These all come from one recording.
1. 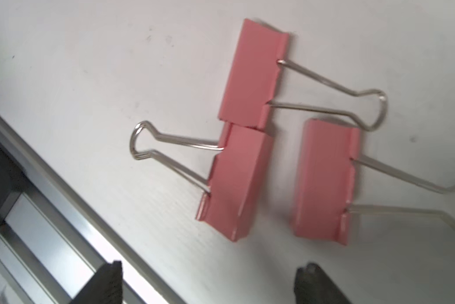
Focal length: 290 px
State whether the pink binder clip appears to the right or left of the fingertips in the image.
Right

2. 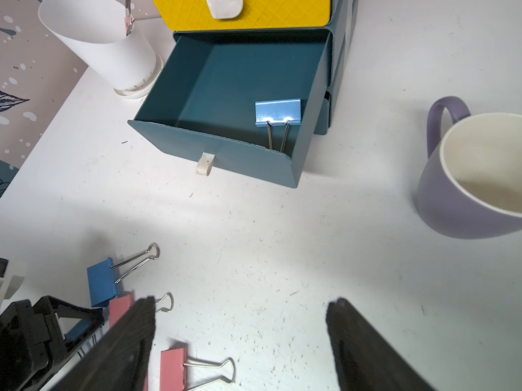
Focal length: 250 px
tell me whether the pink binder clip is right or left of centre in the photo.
Left

